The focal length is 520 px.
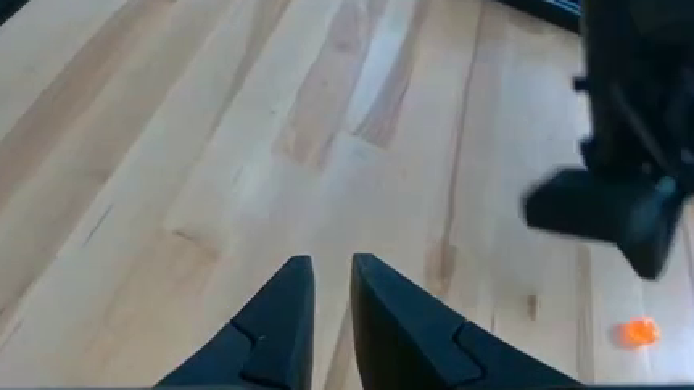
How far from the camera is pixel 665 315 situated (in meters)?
0.42

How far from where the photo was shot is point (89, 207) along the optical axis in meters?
0.32

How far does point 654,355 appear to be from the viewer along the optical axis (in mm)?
396

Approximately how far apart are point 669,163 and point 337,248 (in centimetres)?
20.3

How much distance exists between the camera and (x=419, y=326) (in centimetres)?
7.6

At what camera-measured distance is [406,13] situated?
1.792ft

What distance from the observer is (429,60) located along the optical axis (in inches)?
20.13

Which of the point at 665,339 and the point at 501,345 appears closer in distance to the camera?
the point at 501,345

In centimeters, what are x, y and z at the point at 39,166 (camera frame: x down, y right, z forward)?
(-1.9, -20.2, 32.4)

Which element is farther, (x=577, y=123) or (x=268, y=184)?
(x=577, y=123)

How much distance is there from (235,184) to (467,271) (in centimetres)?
17.7

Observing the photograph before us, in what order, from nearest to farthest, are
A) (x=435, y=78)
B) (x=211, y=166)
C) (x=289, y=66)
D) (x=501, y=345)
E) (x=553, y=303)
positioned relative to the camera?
1. (x=501, y=345)
2. (x=211, y=166)
3. (x=553, y=303)
4. (x=289, y=66)
5. (x=435, y=78)

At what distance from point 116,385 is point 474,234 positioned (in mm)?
269

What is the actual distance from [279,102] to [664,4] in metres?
0.26

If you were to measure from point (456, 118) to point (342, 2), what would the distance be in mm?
167

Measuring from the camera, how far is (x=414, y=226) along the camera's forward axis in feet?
1.29

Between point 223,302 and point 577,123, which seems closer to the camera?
point 223,302

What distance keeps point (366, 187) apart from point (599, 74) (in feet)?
0.55

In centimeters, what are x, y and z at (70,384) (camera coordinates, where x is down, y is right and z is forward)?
(10.1, -14.7, 26.3)

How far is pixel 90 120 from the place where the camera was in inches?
14.01

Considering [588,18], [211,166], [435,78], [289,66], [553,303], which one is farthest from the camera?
[435,78]

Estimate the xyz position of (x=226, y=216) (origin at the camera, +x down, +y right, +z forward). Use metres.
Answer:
(0.015, -0.082, 0.348)

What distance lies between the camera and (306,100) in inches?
17.02
